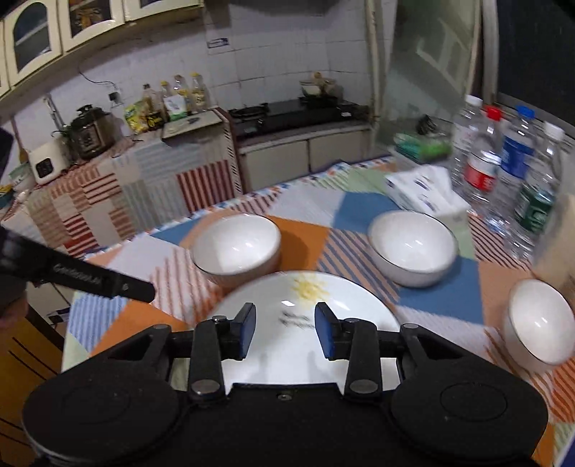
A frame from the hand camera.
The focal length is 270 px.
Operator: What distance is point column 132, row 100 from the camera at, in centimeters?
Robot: ~113.2 cm
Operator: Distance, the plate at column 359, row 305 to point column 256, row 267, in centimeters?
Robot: ~12.4 cm
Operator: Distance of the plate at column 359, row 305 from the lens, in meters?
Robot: ~0.275 m
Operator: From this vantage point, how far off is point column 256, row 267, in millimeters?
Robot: ~305 mm
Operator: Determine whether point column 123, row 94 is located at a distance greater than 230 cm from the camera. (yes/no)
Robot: No
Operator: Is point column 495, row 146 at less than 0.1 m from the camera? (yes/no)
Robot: No
